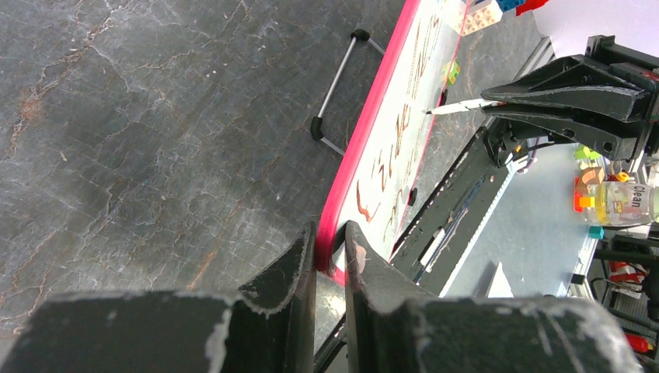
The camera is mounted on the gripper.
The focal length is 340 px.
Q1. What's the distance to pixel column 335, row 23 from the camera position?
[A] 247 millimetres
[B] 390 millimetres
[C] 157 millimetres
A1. B

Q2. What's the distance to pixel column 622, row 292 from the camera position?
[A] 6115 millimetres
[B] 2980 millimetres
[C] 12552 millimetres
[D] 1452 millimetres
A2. B

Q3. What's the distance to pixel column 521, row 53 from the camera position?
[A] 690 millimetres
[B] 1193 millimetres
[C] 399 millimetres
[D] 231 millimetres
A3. A

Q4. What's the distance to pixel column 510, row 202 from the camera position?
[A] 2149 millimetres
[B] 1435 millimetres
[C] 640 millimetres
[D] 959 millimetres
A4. C

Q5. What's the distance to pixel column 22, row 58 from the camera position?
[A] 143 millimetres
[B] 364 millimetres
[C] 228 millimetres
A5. C

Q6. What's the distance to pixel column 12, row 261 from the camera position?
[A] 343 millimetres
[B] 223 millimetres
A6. B

